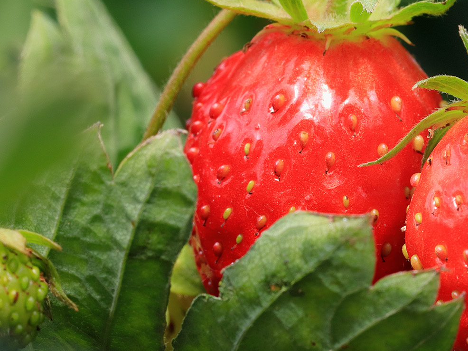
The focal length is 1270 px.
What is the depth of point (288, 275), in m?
0.119
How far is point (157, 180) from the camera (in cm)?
12.3
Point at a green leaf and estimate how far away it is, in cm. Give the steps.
Pixel: (308, 313)
Opposite edges: (177, 338), (459, 301)
Span in pixels = √((459 − 177)² + (338 − 301)²) = 284 px
True span ≈ 2.7 cm
Distance = focal length × true span / span in pixels = 1270 × 2.7 / 284 = 12.1 cm
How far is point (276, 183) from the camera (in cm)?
13.7
